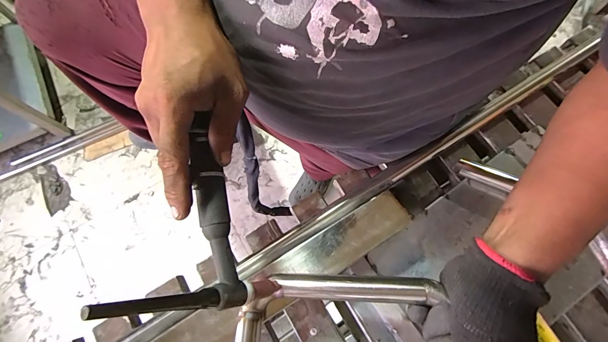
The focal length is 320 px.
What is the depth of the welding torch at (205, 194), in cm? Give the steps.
Endpoints: (196, 112), (196, 309)
True span ≈ 17.0 cm
Span in pixels = 309 − 112 = 197 px
Distance from the camera = focal length × true span / span in pixels = 320 × 17.0 / 197 = 27.6 cm
